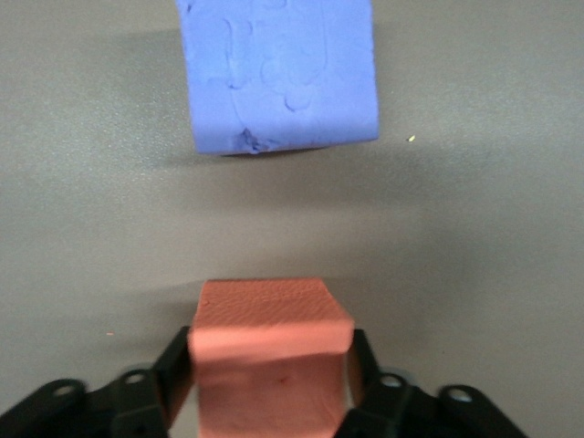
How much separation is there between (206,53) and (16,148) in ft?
0.374

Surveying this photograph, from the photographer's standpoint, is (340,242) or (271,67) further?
(340,242)

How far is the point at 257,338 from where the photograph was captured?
12.6 centimetres

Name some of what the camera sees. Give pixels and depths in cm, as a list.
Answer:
- orange block (270,320): 13.2 cm
- purple cube (280,73): 11.3 cm

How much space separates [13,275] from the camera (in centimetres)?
17.0

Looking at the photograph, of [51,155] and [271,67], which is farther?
[51,155]

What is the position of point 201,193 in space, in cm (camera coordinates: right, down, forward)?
(-4.6, -1.4, 17.4)

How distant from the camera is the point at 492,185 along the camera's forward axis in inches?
7.47

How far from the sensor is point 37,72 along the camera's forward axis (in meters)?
0.157

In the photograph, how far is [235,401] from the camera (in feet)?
0.423

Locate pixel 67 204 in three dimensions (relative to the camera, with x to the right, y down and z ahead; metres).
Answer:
(-0.108, -0.009, 0.167)

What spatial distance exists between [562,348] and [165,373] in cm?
22.8

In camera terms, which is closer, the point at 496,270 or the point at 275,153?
the point at 275,153

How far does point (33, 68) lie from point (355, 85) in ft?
0.472

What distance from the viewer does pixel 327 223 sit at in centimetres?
18.3

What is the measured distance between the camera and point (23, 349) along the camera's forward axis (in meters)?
0.177

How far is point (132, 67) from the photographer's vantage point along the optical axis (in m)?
0.160

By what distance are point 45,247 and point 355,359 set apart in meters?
0.153
